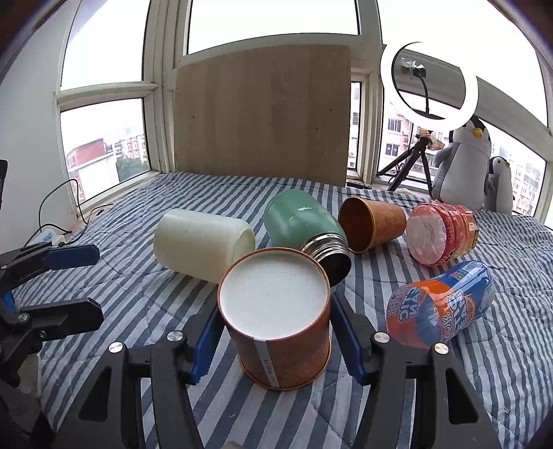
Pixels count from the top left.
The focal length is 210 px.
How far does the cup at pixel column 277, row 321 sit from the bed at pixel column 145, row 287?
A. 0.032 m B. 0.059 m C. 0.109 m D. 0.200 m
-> D. 0.200 m
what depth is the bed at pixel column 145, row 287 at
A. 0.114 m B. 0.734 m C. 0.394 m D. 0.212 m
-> D. 0.212 m
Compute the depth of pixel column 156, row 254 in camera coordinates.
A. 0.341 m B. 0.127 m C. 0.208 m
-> C. 0.208 m
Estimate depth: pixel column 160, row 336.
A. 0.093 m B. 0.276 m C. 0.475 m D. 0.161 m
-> D. 0.161 m
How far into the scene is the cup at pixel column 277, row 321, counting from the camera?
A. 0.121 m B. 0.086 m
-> B. 0.086 m
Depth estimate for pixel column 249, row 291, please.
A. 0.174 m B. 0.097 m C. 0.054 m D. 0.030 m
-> B. 0.097 m
